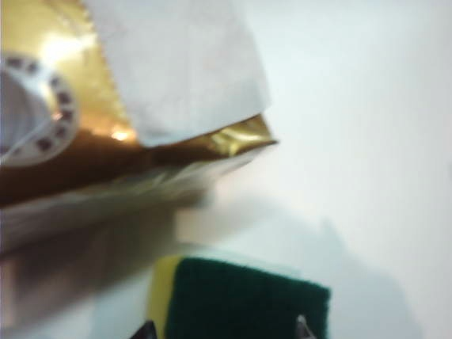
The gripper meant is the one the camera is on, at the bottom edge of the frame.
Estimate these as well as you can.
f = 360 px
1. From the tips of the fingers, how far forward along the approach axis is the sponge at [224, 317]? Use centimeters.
2.3 cm
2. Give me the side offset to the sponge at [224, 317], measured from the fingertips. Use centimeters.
left by 0.3 cm
